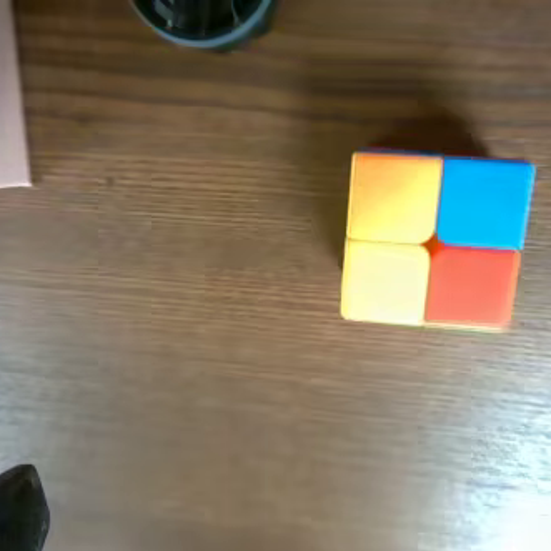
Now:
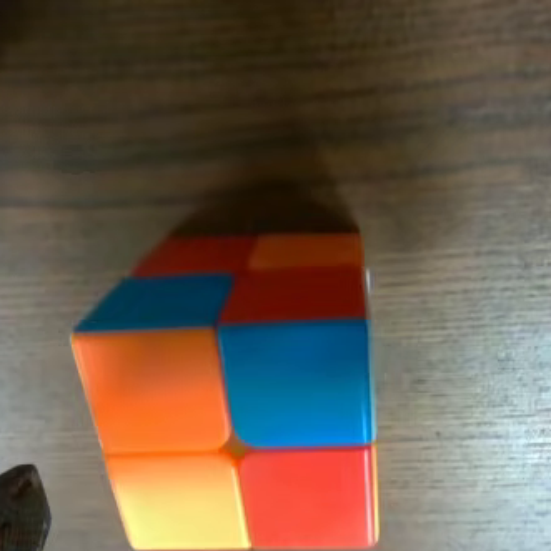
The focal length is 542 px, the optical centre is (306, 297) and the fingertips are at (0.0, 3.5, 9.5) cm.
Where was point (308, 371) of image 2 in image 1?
[492, 194]
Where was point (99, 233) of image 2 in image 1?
[317, 138]
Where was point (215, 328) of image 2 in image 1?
[443, 158]
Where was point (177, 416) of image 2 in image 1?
[404, 217]
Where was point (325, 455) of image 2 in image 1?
[489, 254]
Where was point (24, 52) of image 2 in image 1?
[305, 13]
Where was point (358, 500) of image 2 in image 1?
[503, 290]
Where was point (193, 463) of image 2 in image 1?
[404, 252]
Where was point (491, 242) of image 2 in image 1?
out of view
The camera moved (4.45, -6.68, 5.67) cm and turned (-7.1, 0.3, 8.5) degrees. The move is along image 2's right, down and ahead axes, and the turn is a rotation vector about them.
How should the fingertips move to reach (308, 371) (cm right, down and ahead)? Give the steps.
In image 1: (492, 194)
Lens distortion: small
With the camera's turn undone = (492, 194) rotated by (7.1, -0.3, -8.5) degrees = (472, 95)
Parallax in y = 95 - 371 = -276 px
Pixels from centre = 95 - 297 = -202 px
Depth = (focal length · move down - pixels from centre · move ahead) / parallax = (542 · (-6.68) - (-202) · 5.67) / (-276) = (-3620.56 - (-1145.34)) / (-276) = -2475.22 / (-276) = 9.0 cm
Right of the camera = (x - centre x) · depth / focal length = (308 - 306) · 9.0 / 542 = 0.0 cm
Down from the camera = (y - centre y) · depth / focal length = (371 - 297) · 9.0 / 542 = 1.2 cm
From the fingertips = (right, down, depth) - fingertips = (0.0, 1.2, 9.0) - (0.0, 3.5, 9.5) = (0.0, -2.3, -0.5) cm
Is that point where the fingertips would close? no
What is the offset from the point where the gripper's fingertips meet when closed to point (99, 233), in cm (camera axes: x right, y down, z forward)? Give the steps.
In image 1: (317, 138)
Lens distortion: small
With the camera's turn undone = (317, 138) rotated by (7.1, -0.3, -8.5) degrees = (285, 62)
Parallax in x = 285 - 99 = 186 px
Pixels from centre = 285 - 306 = -21 px
Depth = (focal length · move right - pixels from centre · move ahead) / parallax = (542 · 4.45 - (-21) · 5.67) / 186 = (2411.9 - (-119.07)) / 186 = 2530.97 / 186 = 13.6 cm
Right of the camera = (x - centre x) · depth / focal length = (99 - 306) · 13.6 / 542 = -5.2 cm
Down from the camera = (y - centre y) · depth / focal length = (233 - 297) · 13.6 / 542 = -1.6 cm
From the fingertips = (right, down, depth) - fingertips = (-5.2, -1.6, 13.6) - (0.0, 3.5, 9.5) = (-5.2, -5.1, 4.1) cm
Is that point where the fingertips would close? no
